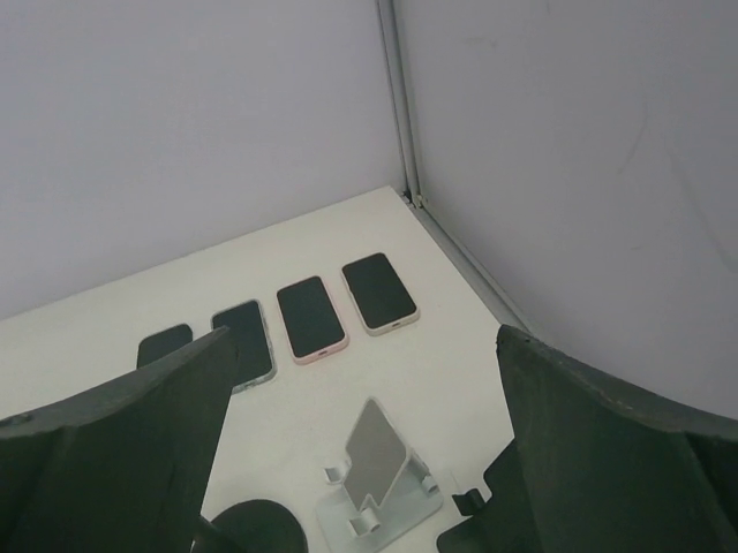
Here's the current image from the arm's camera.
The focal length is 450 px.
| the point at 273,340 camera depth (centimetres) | 60.6 |
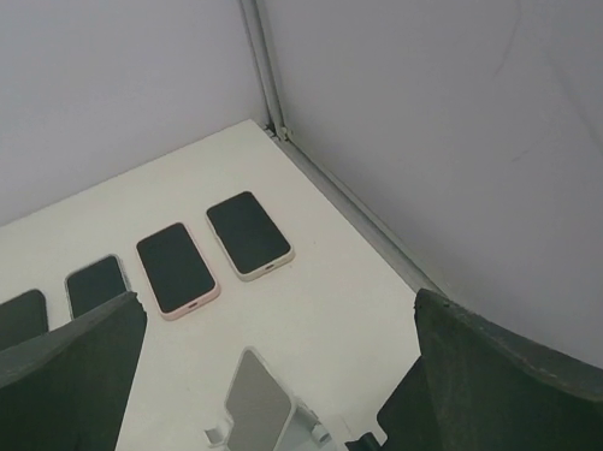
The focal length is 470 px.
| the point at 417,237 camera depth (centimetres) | 55.7 |
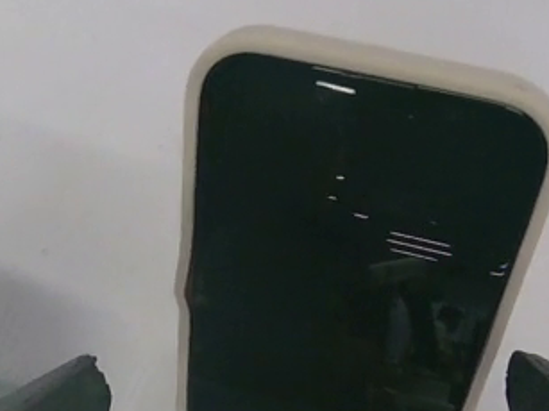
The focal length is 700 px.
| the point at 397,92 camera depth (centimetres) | 13.7 |
